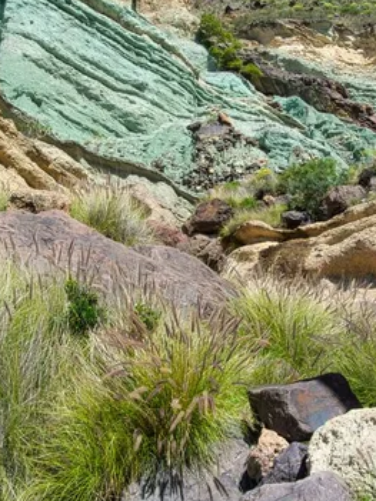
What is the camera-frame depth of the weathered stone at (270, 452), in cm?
381.4
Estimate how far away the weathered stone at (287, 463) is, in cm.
363.5
